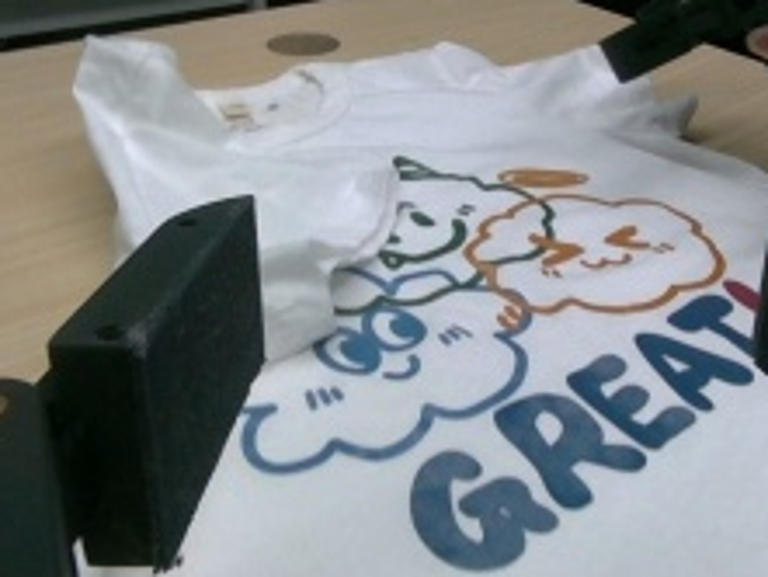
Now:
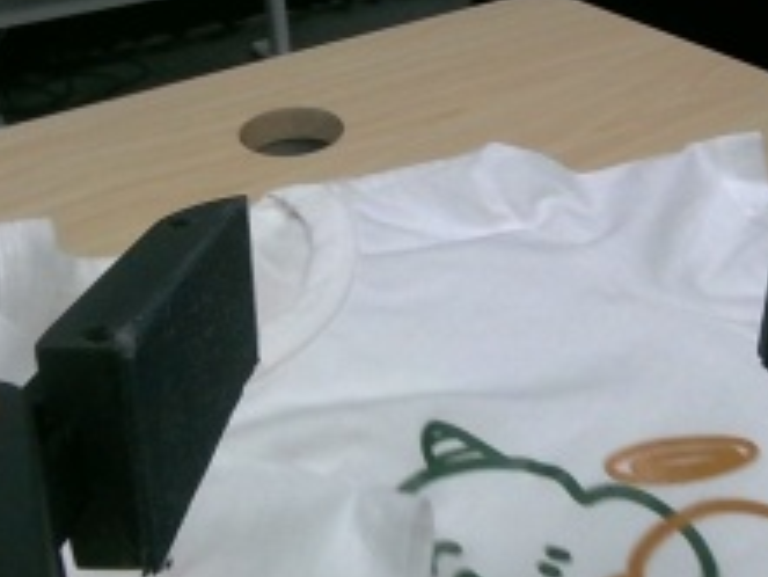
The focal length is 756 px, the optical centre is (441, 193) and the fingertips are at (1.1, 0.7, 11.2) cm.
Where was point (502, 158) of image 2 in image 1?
[448, 50]
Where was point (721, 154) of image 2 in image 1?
[596, 56]
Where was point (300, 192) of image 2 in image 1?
[314, 67]
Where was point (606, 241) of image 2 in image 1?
[513, 91]
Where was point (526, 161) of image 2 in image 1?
[465, 54]
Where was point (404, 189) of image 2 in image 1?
[383, 67]
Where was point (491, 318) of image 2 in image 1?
[437, 124]
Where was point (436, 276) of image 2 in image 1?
[403, 106]
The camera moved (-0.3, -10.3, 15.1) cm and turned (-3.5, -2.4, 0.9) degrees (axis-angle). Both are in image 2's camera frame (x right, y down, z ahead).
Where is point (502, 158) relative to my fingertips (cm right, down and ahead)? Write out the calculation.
Same point in image 1: (448, 50)
Lens distortion: small
Without the rotation = (448, 50) rotated by (3.5, 2.4, -0.9) degrees = (477, 1)
Shift in y = 1 - 158 = -157 px
Pixels from centre = 1 - 193 = -192 px
Depth = (focal length * move down - pixels from centre * move ahead) / shift = (756 * (-10.3) - (-192) * 15.1) / (-157) = (-7786.8 - (-2899.2)) / (-157) = -4887.6 / (-157) = 31.1 cm
Right of the camera = (x - centre x) * depth / focal length = (502 - 441) * 31.1 / 756 = 2.5 cm
Down from the camera = (y - centre y) * depth / focal length = (158 - 193) * 31.1 / 756 = -1.4 cm
Offset = (right, down, depth) - fingertips = (2.5, -1.4, 31.1) - (1.1, 0.7, 11.2) = (1.4, -2.1, 19.9) cm
Between the fingers? no
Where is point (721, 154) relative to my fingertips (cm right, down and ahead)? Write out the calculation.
Same point in image 1: (596, 56)
Lens distortion: small
Without the rotation = (596, 56) rotated by (3.5, 2.4, -0.9) degrees = (629, 3)
Shift in y = 3 - 154 = -151 px
Pixels from centre = 3 - 193 = -190 px
Depth = (focal length * move down - pixels from centre * move ahead) / shift = (756 * (-10.3) - (-190) * 15.1) / (-151) = (-7786.8 - (-2869)) / (-151) = -4917.8 / (-151) = 32.6 cm
Right of the camera = (x - centre x) * depth / focal length = (721 - 441) * 32.6 / 756 = 12.1 cm
Down from the camera = (y - centre y) * depth / focal length = (154 - 193) * 32.6 / 756 = -1.7 cm
Offset = (right, down, depth) - fingertips = (12.1, -1.7, 32.6) - (1.1, 0.7, 11.2) = (11.0, -2.4, 21.4) cm
Between the fingers? no
